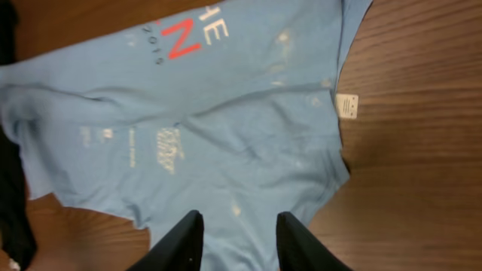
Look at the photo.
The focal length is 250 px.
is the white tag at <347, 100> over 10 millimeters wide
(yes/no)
yes
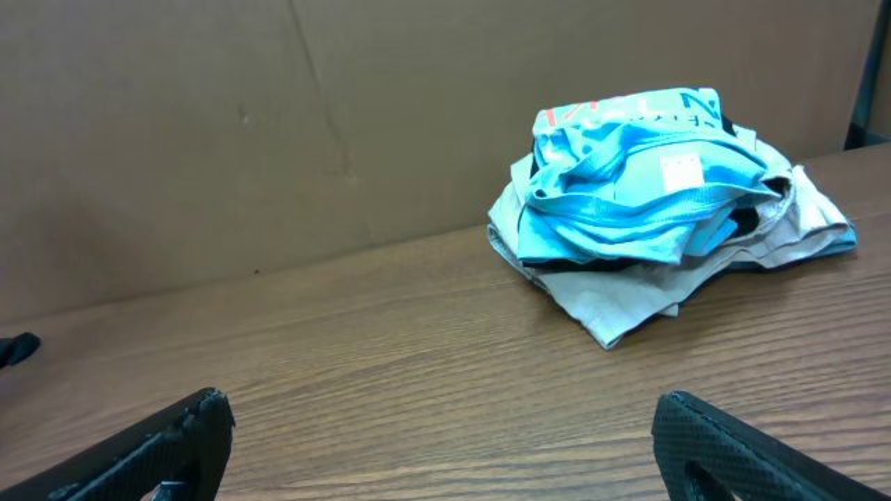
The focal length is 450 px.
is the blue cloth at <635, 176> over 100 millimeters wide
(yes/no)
yes
